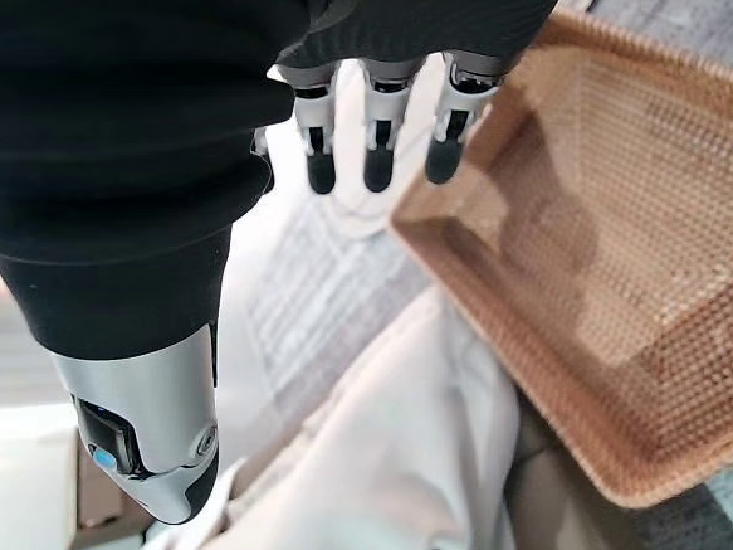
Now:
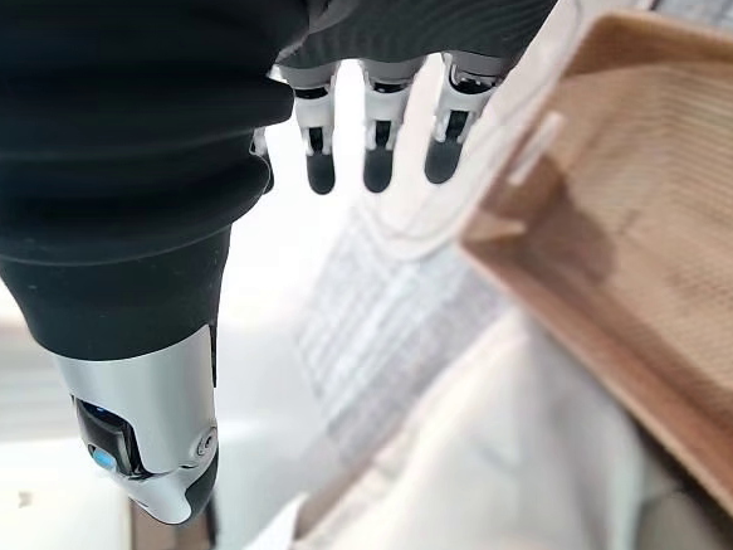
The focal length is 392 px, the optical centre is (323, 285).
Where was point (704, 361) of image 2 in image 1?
[590, 340]
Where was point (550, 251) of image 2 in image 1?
[473, 233]
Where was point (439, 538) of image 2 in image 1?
[338, 489]
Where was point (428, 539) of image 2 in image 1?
[329, 491]
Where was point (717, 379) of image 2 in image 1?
[599, 356]
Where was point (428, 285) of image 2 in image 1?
[373, 263]
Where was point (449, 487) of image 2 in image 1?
[353, 445]
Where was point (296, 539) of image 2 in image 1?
[230, 499]
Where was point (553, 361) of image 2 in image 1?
[459, 334]
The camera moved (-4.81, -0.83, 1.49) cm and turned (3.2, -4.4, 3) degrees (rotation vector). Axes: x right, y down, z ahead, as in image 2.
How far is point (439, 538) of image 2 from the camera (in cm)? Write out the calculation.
Match in image 1: (338, 489)
Lens distortion: small
Without the rotation = (338, 489) rotated by (-3.2, 4.4, -3) degrees = (381, 517)
Disparity in x = 381 - 439 = -58 px
Pixels from centre = 381 - 323 = 58 px
Depth = (focal length * move right - pixels from centre * move ahead) / disparity = (392 * (-4.81) - 58 * 1.49) / (-58) = (-1885.52 - 86.42) / (-58) = -1971.94 / (-58) = 34.0 cm
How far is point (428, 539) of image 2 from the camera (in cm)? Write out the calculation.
Match in image 1: (329, 491)
Lens distortion: small
Without the rotation = (329, 491) rotated by (-3.2, 4.4, -3) degrees = (372, 520)
Disparity in x = 372 - 428 = -56 px
Pixels from centre = 372 - 323 = 49 px
Depth = (focal length * move right - pixels from centre * move ahead) / disparity = (392 * (-4.81) - 49 * 1.49) / (-56) = (-1885.52 - 73.01) / (-56) = -1958.53 / (-56) = 35.0 cm
